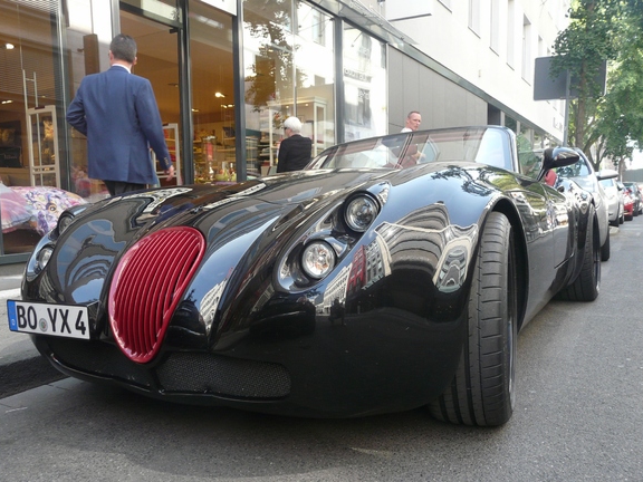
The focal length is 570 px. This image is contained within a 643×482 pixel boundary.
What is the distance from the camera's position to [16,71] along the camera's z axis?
622 centimetres

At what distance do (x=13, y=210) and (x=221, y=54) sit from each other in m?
4.36

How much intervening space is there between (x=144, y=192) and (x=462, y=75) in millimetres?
15646

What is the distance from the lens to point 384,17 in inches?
472

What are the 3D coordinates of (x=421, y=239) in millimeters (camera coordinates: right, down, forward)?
(305, -5, 1746)

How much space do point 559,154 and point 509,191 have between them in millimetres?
1096

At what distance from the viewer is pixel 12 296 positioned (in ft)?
14.1

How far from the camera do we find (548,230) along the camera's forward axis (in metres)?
2.77

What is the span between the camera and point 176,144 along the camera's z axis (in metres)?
8.91

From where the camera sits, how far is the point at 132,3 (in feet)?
23.2

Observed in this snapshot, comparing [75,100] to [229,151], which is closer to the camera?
[75,100]

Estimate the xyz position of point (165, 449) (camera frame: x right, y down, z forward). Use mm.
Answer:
(-520, 695, 1903)

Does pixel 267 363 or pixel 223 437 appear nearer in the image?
pixel 267 363

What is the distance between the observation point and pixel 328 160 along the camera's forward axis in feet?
11.6

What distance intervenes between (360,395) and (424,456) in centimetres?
35

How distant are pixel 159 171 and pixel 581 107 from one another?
957cm

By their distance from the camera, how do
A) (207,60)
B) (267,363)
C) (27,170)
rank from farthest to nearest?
1. (207,60)
2. (27,170)
3. (267,363)

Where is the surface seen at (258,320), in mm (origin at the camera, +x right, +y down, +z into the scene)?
(-178, 226, 1613)

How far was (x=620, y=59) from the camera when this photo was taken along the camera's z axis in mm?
17601

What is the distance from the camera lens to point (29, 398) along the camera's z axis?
2.53m

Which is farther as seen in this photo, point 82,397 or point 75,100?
point 75,100

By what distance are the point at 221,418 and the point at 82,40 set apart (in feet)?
18.7

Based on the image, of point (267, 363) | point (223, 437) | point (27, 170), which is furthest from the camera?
point (27, 170)
